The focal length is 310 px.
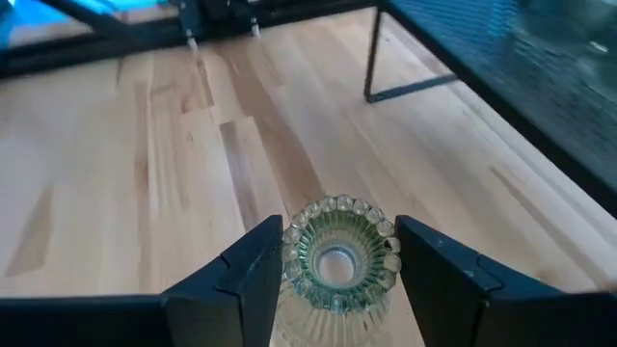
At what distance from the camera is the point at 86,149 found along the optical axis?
1.247 ft

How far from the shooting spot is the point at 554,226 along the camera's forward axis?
29.7 cm

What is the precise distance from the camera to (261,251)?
77mm

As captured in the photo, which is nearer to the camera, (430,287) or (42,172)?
(430,287)

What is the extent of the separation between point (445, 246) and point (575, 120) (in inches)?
6.85

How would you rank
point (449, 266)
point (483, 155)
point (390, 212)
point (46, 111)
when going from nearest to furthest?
point (449, 266) < point (390, 212) < point (483, 155) < point (46, 111)

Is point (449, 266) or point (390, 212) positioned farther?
point (390, 212)

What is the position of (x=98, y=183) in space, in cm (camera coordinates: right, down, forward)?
(-24.1, 1.1, 34.7)

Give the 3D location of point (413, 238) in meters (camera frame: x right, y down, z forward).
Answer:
(0.028, 0.018, 0.088)

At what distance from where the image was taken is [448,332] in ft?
0.24

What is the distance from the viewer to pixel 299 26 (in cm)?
55.2

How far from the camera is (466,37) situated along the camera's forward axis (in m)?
0.26

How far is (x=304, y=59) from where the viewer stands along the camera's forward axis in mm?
486

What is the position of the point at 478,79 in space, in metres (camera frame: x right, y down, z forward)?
(0.117, -0.067, 0.223)

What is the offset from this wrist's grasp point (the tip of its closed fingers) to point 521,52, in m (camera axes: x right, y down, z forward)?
(0.147, -0.112, 0.129)

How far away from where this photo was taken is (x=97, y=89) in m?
0.46

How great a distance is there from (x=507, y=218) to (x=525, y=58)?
5.93 inches

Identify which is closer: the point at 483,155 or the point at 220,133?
the point at 483,155

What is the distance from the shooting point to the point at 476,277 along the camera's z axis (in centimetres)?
6.4

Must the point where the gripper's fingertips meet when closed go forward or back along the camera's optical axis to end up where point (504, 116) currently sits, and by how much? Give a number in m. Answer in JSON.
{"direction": "forward", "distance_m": 0.100}

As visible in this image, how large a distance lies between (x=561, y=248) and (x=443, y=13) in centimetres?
23.8

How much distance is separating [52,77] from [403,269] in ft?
1.98

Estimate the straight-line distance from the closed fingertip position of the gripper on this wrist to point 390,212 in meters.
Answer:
0.21

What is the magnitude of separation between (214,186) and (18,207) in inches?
8.18

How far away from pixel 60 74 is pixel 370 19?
515 millimetres

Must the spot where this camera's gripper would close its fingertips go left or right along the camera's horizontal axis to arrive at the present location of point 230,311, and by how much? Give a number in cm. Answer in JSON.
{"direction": "left", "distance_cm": 2.5}

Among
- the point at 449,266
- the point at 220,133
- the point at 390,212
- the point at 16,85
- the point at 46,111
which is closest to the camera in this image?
the point at 449,266
